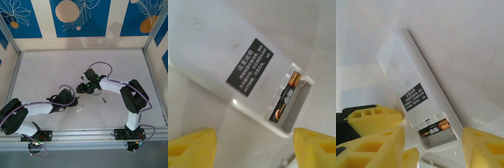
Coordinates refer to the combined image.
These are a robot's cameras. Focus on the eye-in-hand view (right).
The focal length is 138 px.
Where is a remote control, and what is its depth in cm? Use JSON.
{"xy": [404, 66], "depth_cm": 14.1}
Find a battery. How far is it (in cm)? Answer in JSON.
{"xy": [433, 128], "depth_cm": 13.8}
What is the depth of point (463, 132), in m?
0.090
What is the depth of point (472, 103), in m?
0.125
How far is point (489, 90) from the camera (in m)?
0.113
